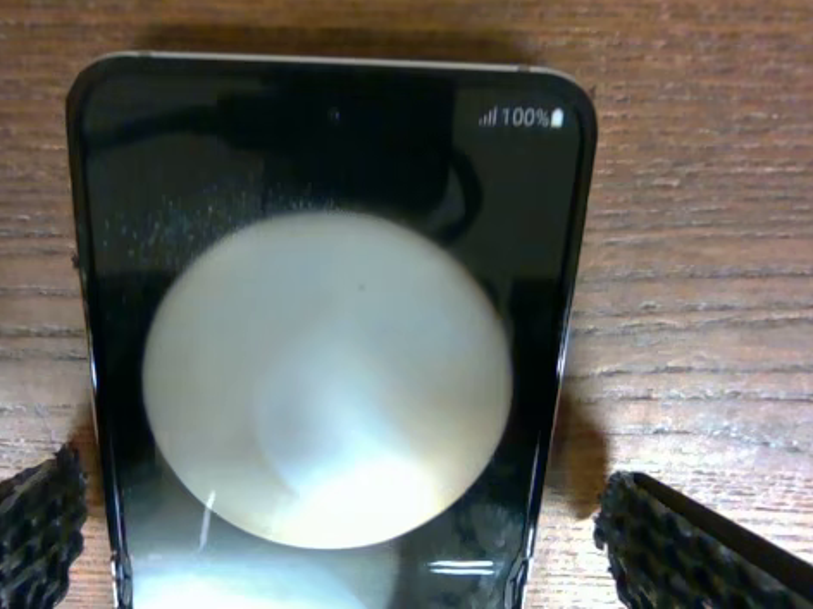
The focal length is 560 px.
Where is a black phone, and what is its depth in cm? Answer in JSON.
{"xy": [223, 141], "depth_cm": 7.6}
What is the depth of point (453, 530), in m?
0.094
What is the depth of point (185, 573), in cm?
9.5
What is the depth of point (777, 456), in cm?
10.0
